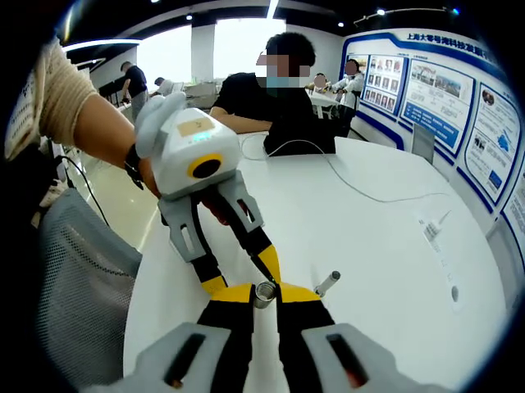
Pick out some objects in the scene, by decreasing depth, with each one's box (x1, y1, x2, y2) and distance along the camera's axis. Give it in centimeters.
1. black bag: [264, 116, 340, 156]; 46.1 cm
2. black wristwatch: [125, 144, 144, 190]; 16.3 cm

